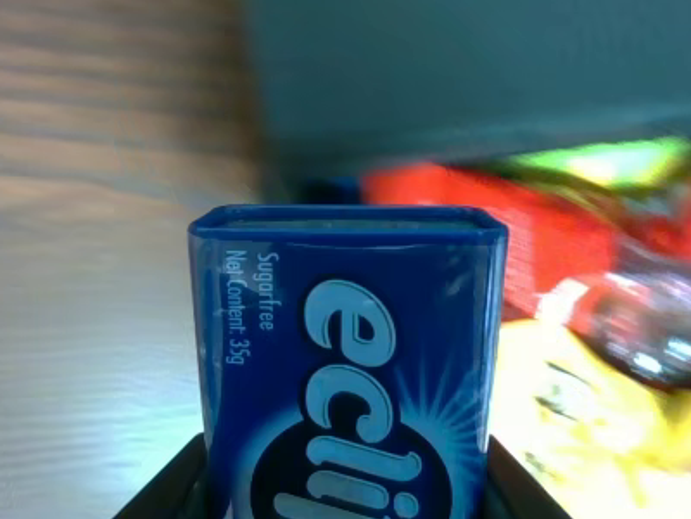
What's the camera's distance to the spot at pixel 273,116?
Roughly 152 mm.
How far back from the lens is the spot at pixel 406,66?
Roughly 167 mm.
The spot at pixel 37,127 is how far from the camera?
Roughly 207 mm.
